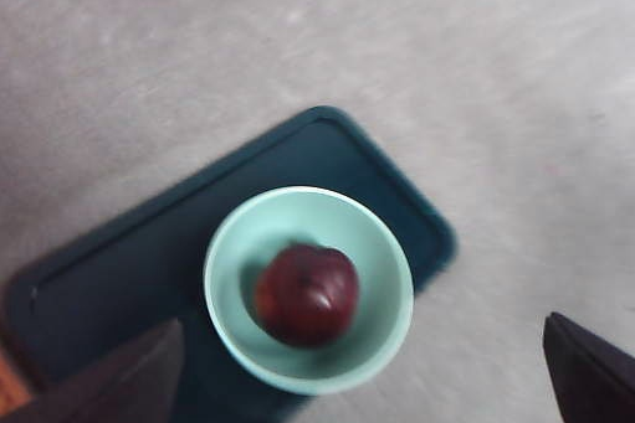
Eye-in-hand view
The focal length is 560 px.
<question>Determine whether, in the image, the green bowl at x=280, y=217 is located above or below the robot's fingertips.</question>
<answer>above</answer>
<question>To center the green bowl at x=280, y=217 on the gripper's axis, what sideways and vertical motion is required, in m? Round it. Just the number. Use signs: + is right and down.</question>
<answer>-0.06, 0.07</answer>
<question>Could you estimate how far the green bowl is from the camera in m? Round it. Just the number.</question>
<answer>0.37</answer>
